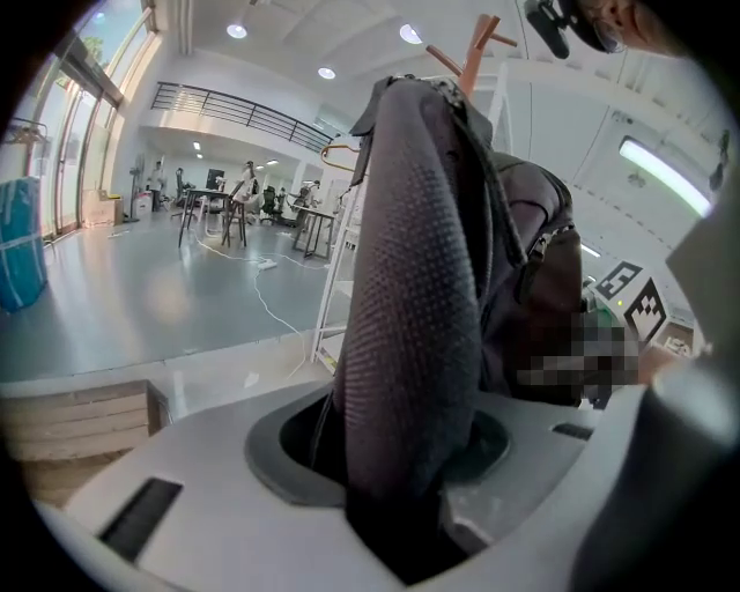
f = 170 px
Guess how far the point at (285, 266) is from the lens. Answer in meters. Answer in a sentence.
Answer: The distance between the lens and the point at (285, 266) is 2.003 meters.
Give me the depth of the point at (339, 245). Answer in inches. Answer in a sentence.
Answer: The point at (339, 245) is at a depth of 36.7 inches.
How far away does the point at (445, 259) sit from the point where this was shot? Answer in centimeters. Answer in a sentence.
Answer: The depth of the point at (445, 259) is 5.2 centimeters.
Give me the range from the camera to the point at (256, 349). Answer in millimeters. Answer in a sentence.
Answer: The distance between the lens and the point at (256, 349) is 894 millimeters.
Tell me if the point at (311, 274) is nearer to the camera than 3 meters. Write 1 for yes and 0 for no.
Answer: 1
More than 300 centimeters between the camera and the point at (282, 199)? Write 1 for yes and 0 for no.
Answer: 1
